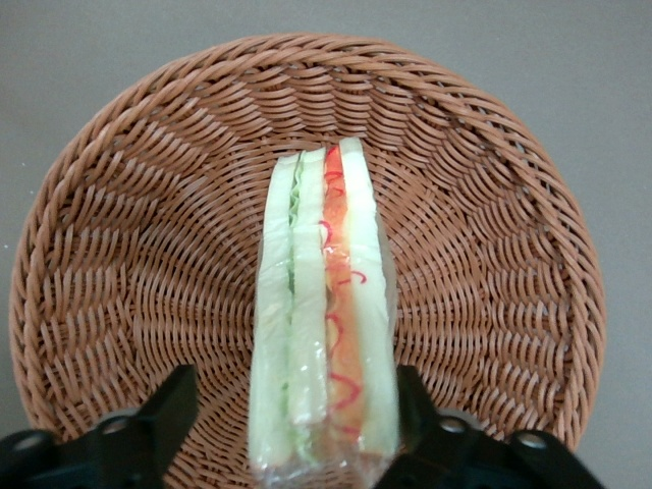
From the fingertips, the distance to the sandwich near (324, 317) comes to 41 mm.
